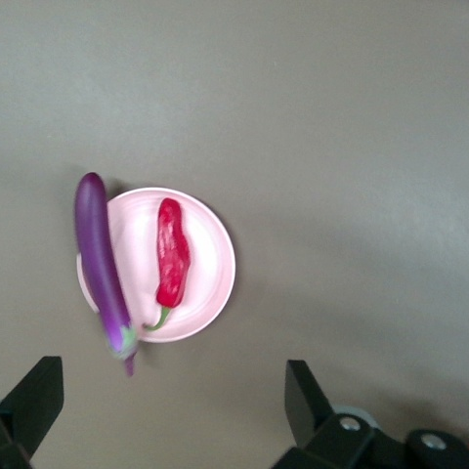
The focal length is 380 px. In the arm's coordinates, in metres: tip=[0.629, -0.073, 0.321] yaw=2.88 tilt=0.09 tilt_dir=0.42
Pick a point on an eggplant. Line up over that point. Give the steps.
Eggplant: pixel (94, 246)
Spot straight below the gripper: (208, 250)
Offset right in the image ≈ -0.128 m
Offset up in the image ≈ 0.015 m
Image right, in the arm's axes = (cos(yaw), sin(yaw)) = (cos(2.88), sin(2.88)) = (-0.966, 0.259)
Image up, in the arm's axes = (-sin(yaw), cos(yaw)) = (-0.259, -0.966)
Move = offset right × image right + offset up × image up = -0.128 × (-0.966, 0.259) + 0.015 × (-0.259, -0.966) = (0.120, -0.048) m
Target = tip + move = (0.629, -0.073) + (0.120, -0.048) = (0.749, -0.121) m
Distance to move = √(0.120² + (-0.048)²) = 0.129 m
Lined up before the move (within 0.02 m)? 0.129 ≥ 0.02, so no
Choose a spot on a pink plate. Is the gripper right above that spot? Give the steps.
Pink plate: pixel (133, 210)
Spot straight below the gripper: (208, 250)
Offset right in the image ≈ -0.095 m
Offset up in the image ≈ 0.052 m
Image right, in the arm's axes = (cos(yaw), sin(yaw)) = (cos(2.88), sin(2.88)) = (-0.966, 0.259)
Image up, in the arm's axes = (-sin(yaw), cos(yaw)) = (-0.259, -0.966)
Move = offset right × image right + offset up × image up = -0.095 × (-0.966, 0.259) + 0.052 × (-0.259, -0.966) = (0.078, -0.075) m
Target = tip + move = (0.629, -0.073) + (0.078, -0.075) = (0.707, -0.148) m
Distance to move = √(0.078² + (-0.075)²) = 0.108 m
Lined up (within 0.02 m)? 0.108 ≥ 0.02, so no
